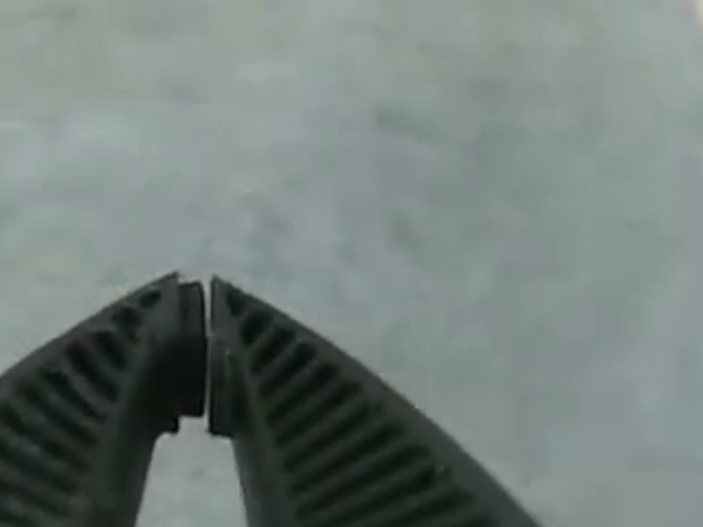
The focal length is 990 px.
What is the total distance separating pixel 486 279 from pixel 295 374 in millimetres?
243

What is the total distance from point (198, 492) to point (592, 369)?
0.446ft

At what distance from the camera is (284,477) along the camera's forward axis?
9.8 centimetres

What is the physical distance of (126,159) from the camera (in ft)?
1.092

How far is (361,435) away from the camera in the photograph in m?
0.102

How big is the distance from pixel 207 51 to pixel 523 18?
0.123 meters

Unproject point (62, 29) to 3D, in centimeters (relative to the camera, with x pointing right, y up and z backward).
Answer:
(-10.2, 8.2, -34.0)

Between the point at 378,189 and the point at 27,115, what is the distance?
0.407 feet

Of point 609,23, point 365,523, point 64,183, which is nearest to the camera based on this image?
point 365,523

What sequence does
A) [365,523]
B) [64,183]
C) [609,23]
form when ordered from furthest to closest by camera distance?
[609,23], [64,183], [365,523]

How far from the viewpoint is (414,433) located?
0.336 feet

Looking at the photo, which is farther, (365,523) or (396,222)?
(396,222)

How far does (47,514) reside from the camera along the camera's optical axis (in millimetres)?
90

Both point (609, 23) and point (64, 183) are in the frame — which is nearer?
point (64, 183)

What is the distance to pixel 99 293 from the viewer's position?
31.9 centimetres

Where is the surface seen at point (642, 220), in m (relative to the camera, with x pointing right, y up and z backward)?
(0.103, 0.016, -0.368)

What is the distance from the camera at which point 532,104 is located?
373 mm

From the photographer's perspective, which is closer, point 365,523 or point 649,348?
point 365,523

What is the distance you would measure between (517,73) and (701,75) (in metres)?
0.074

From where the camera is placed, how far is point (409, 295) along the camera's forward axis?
341mm

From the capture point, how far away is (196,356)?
0.126 m

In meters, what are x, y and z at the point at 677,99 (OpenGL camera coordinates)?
(0.123, 0.062, -0.386)

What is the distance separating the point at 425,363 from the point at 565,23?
14.7 centimetres
